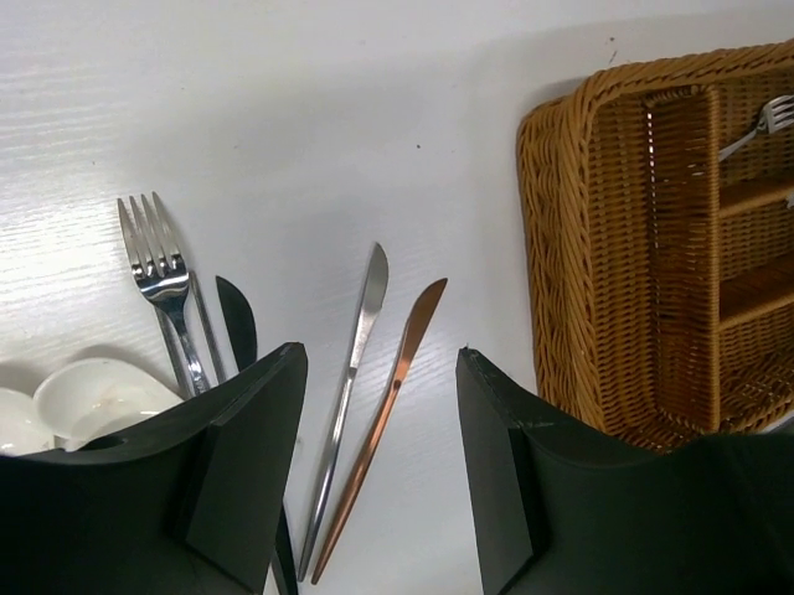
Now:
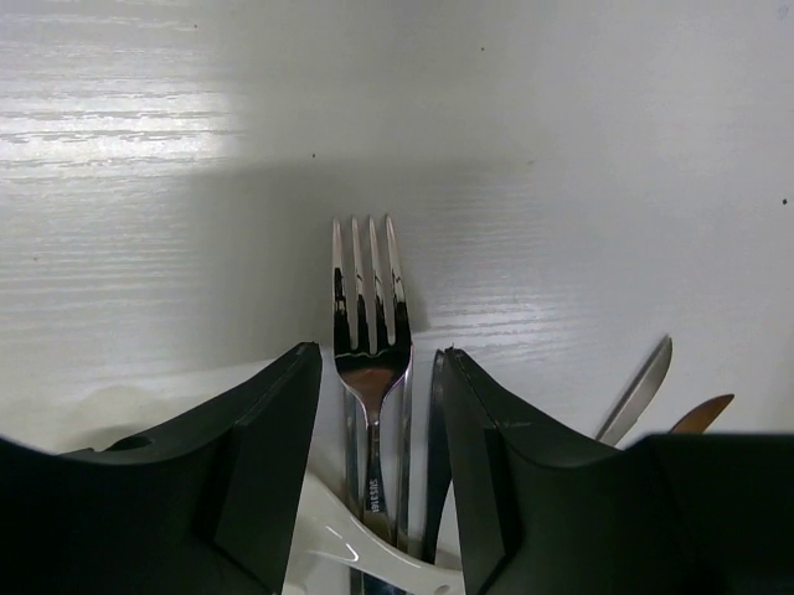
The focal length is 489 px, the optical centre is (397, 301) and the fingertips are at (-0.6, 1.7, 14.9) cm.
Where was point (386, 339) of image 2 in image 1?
[170, 268]
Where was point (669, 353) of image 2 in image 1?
[384, 259]
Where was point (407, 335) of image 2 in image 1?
[183, 263]
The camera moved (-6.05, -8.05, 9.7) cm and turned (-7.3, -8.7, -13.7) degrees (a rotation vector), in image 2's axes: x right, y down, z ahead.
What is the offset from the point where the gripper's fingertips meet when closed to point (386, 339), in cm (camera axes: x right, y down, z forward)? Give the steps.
Same point in image 1: (170, 268)
Lens distortion: small
Without the rotation = (170, 268) rotated by (7.3, 8.7, 13.7) degrees = (271, 166)
Parallax in y = 166 − 339 = -173 px
Pixels from centre = 166 − 301 = -135 px
Depth = (focal length × move down − pixels from centre × move ahead) ÷ parallax = (489 × (-8.05) − (-135) × 9.7) ÷ (-173) = (-3936.45 − (-1309.5)) ÷ (-173) = -2626.95 ÷ (-173) = 15.2 cm
Right of the camera = (x − centre x) × depth ÷ focal length = (386 − 397) × 15.2 ÷ 489 = -0.3 cm
Down from the camera = (y − centre y) × depth ÷ focal length = (339 − 301) × 15.2 ÷ 489 = 1.2 cm
From the fingertips = (right, down, depth) − fingertips = (-0.3, 1.2, 15.2) − (-0.6, 1.7, 14.9) = (0.3, -0.5, 0.3) cm
Would the fingertips close on that exact spot? maybe
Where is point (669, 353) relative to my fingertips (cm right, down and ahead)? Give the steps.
Same point in image 1: (384, 259)
Lens distortion: small
Without the rotation = (384, 259) rotated by (7.3, 8.7, 13.7) degrees = (477, 202)
Parallax in x = 477 − 669 = -192 px
Pixels from centre = 477 − 397 = 80 px
Depth = (focal length × move right − pixels from centre × move ahead) ÷ parallax = (489 × (-6.05) − 80 × 9.7) ÷ (-192) = (-2958.45 − 776) ÷ (-192) = -3734.45 ÷ (-192) = 19.5 cm
Right of the camera ≈ 11.0 cm
Down from the camera ≈ 2.1 cm
From the fingertips = (right, down, depth) − fingertips = (11.0, 2.1, 19.5) − (-0.6, 1.7, 14.9) = (11.6, 0.4, 4.6) cm
Would the fingertips close on that exact spot? no
